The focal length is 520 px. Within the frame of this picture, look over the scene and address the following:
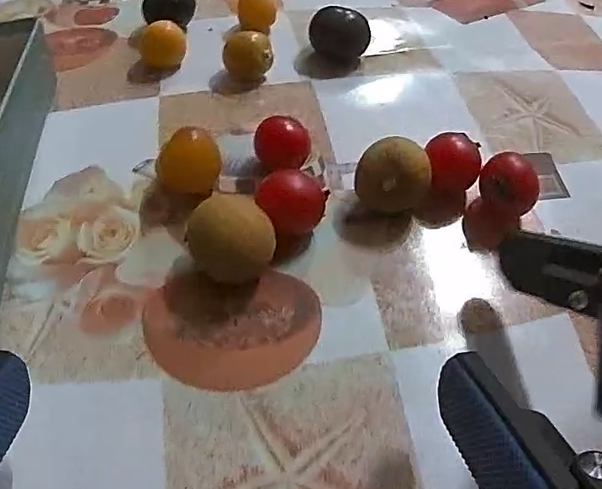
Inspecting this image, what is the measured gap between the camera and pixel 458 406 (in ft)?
0.346

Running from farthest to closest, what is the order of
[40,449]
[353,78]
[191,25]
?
[191,25] → [353,78] → [40,449]

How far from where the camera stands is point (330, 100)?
0.688 feet

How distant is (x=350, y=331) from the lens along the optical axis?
0.494 ft

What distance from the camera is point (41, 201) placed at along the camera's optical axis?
0.557 feet

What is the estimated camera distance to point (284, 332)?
5.89 inches

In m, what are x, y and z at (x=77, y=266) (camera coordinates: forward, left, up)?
(0.157, 0.072, -0.008)

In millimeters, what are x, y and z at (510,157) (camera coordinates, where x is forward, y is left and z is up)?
(167, -73, 29)

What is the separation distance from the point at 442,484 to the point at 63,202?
153 millimetres

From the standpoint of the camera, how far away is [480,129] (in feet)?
0.672

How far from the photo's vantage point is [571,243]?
126mm

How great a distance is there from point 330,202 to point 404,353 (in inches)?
2.33

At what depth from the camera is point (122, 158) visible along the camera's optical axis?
18.5 cm

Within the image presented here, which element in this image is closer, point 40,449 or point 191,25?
point 40,449

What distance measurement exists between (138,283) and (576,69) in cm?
24.0

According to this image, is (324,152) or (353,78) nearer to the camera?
(324,152)

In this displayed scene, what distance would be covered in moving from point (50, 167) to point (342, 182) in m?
0.110

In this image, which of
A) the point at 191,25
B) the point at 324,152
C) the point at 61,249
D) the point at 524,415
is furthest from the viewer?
the point at 191,25

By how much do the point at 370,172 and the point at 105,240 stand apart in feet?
0.294

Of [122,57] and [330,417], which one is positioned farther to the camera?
[122,57]

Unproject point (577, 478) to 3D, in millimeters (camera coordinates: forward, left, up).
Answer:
(71, -47, -39)

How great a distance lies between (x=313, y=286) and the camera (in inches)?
6.26

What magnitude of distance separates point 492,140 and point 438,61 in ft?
0.182
